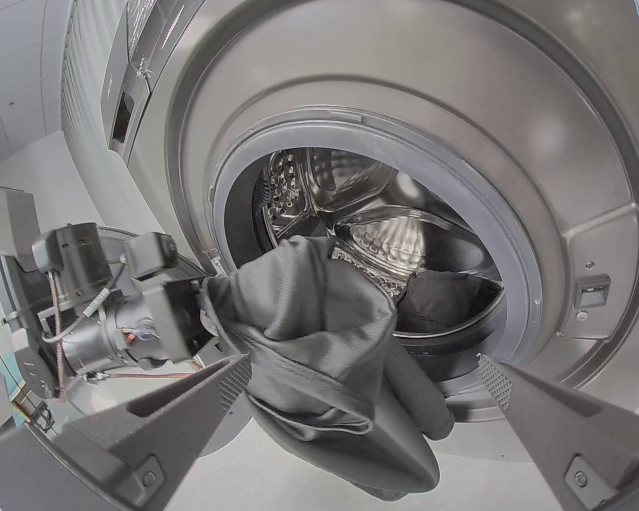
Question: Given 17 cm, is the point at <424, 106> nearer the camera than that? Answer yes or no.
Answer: yes

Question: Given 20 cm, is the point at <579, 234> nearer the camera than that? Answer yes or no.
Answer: yes

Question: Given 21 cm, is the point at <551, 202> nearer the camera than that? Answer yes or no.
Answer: yes

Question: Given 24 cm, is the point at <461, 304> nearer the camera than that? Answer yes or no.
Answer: no

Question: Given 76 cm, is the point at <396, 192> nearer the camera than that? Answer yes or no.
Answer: yes

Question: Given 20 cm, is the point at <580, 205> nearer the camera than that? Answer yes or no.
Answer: yes

